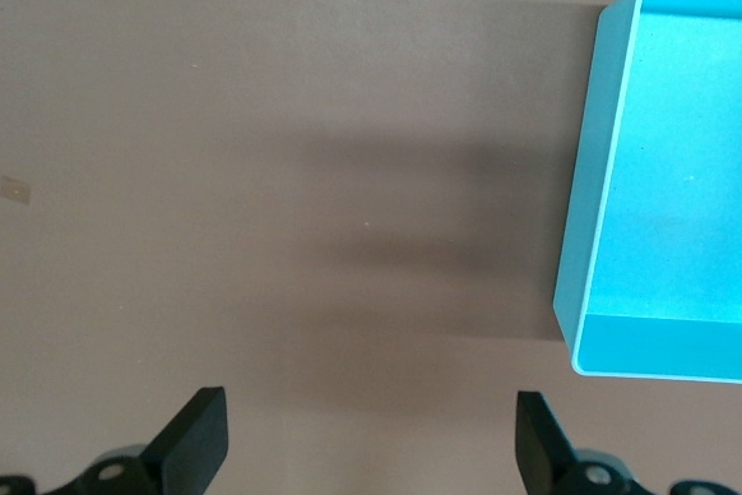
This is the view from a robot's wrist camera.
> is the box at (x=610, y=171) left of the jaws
No
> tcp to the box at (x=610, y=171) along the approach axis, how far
227 mm
